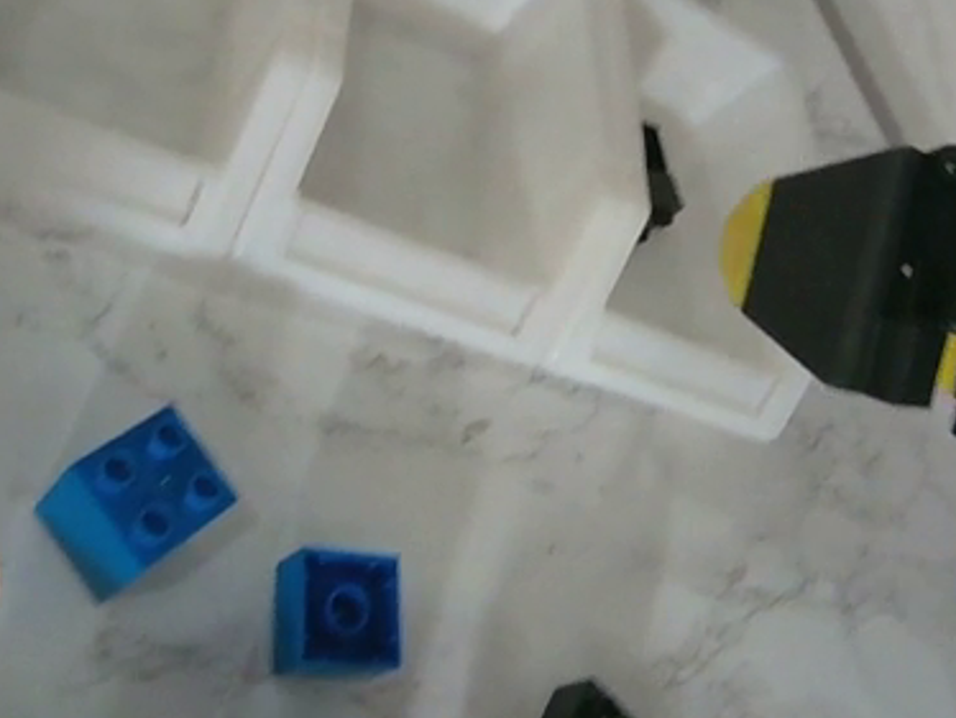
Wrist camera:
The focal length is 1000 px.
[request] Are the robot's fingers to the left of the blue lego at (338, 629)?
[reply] no
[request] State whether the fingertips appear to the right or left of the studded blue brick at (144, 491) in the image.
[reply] right
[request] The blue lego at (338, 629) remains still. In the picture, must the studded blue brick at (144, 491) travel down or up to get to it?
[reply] down
